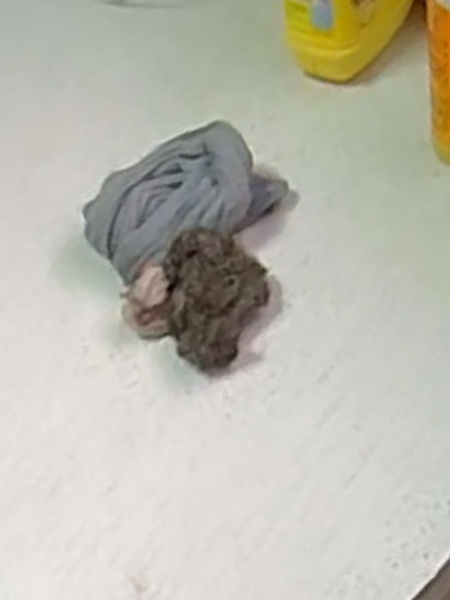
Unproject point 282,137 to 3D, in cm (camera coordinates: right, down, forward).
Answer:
(4.3, -12.4, 81.1)

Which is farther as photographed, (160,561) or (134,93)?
(134,93)

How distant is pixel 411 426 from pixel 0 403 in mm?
252

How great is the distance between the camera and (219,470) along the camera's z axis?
629mm

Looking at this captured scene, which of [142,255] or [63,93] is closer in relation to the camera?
[142,255]

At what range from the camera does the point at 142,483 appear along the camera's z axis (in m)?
0.629

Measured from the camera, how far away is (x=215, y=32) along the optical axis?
3.002 feet

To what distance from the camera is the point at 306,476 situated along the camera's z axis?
0.618 meters

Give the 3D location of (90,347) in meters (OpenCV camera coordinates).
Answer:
(-0.085, 0.028, 0.704)

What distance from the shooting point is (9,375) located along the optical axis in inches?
27.60

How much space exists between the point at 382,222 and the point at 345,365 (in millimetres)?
130

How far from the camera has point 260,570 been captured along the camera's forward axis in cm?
58.5

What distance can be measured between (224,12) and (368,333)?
1.286 ft

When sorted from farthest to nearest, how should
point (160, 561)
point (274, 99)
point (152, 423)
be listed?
point (274, 99) → point (152, 423) → point (160, 561)

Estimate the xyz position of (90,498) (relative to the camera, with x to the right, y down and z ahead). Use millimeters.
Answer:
(-73, 108, 626)

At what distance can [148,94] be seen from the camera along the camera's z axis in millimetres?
872

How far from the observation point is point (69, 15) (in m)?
0.986

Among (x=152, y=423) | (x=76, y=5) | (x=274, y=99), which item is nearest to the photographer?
(x=152, y=423)

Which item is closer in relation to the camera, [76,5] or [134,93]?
[134,93]

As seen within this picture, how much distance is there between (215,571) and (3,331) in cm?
23.1

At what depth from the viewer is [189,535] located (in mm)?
603

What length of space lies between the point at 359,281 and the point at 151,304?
139 mm

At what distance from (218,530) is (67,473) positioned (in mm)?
96
